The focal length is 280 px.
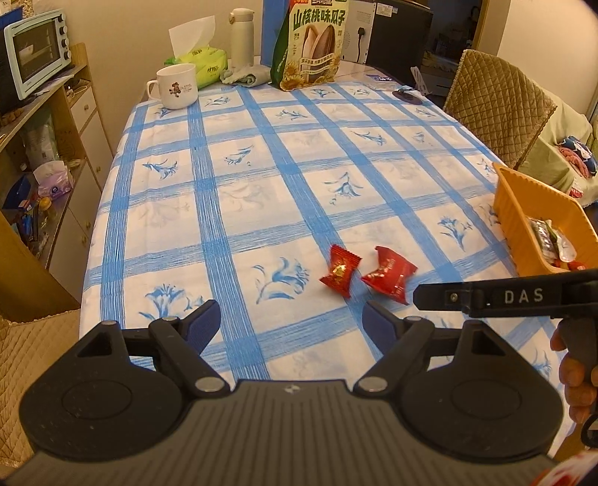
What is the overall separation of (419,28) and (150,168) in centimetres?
120.0

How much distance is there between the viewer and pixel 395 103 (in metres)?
0.60

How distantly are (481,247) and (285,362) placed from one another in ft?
0.97

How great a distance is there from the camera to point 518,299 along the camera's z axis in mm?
101

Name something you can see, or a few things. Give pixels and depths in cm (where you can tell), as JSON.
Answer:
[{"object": "white flask", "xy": [242, 37], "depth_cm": 62.8}, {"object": "green tissue pack", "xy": [202, 63]}, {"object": "big sunflower-seed bag", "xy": [310, 45], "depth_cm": 52.3}, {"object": "orange tray", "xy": [523, 221], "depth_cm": 26.5}, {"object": "toaster oven", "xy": [36, 52]}, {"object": "white mug", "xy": [175, 86], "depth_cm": 46.0}]

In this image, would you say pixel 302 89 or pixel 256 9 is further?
pixel 256 9

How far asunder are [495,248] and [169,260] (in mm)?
418

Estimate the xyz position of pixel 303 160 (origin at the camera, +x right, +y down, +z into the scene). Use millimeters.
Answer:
(18, -112, 401)

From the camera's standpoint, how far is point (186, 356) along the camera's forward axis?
71 millimetres

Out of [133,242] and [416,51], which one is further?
[416,51]

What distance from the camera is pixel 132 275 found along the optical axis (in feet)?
0.84

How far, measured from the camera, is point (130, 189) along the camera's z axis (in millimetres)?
343

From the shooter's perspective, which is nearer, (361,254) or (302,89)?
(361,254)

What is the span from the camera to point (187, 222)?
0.31 meters

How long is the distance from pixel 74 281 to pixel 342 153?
91.5 cm

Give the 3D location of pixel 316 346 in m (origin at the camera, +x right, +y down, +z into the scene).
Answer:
(0.021, 0.095, 0.228)

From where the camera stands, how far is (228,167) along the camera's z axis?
14.98 inches

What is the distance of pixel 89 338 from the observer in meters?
0.07
